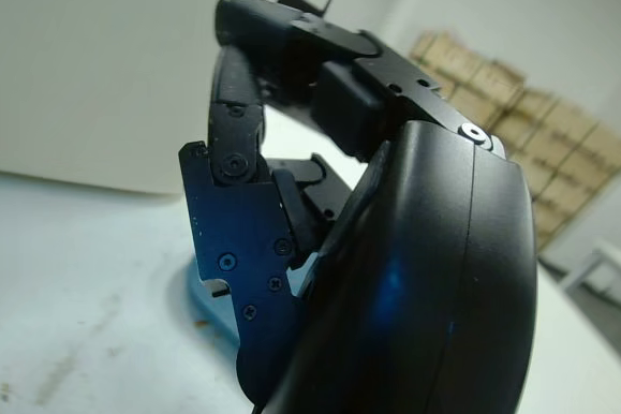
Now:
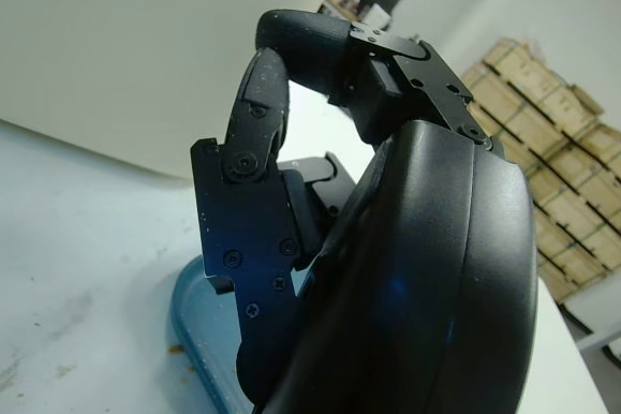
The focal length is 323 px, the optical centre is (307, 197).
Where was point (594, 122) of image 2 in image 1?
[522, 88]
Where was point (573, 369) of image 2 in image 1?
[550, 296]
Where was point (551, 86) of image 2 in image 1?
[476, 64]
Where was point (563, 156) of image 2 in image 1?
[503, 123]
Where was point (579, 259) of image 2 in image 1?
[541, 212]
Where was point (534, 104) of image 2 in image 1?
[465, 84]
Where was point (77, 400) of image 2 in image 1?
[131, 371]
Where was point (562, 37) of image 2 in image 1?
[474, 19]
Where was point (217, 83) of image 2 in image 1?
[183, 104]
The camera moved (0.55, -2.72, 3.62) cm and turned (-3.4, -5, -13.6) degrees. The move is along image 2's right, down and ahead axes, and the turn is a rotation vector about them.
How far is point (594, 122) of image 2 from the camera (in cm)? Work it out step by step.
Match in image 1: (522, 88)
Lens distortion: small
With the camera's turn undone = (522, 88) rotated by (3.4, 5, 13.6) degrees = (594, 120)
Disparity in y = 120 - 122 = -2 px, too small to triangulate
Depth: about 248.4 cm
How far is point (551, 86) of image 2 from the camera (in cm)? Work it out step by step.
Match in image 1: (476, 64)
Lens distortion: small
With the camera's turn undone = (476, 64) rotated by (3.4, 5, 13.6) degrees = (550, 84)
Disparity in y = 84 - 86 = -2 px, too small to triangulate
Depth: about 257.4 cm
